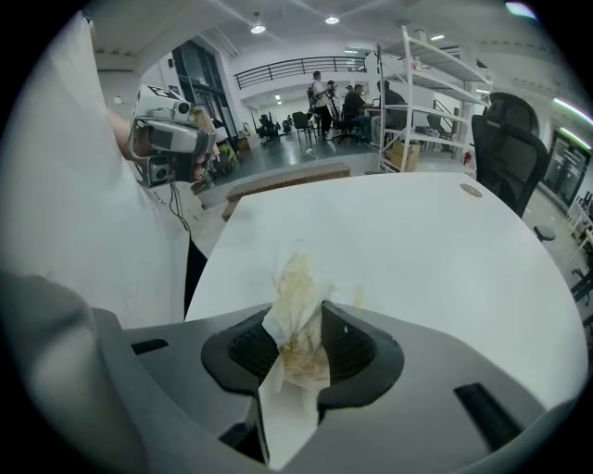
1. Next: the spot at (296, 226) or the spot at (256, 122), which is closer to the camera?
The spot at (296, 226)
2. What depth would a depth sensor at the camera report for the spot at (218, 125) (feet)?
7.5 feet
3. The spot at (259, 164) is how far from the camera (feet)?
7.8 feet
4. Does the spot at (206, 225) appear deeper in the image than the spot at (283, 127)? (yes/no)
No
